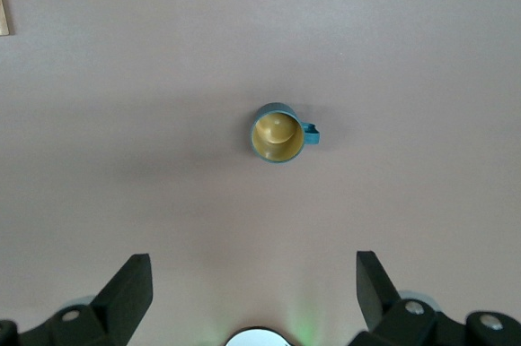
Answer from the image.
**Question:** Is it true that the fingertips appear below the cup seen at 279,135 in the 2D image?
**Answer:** yes

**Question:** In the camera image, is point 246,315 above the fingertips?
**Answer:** no

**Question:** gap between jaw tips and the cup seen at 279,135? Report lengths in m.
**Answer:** roughly 0.439 m

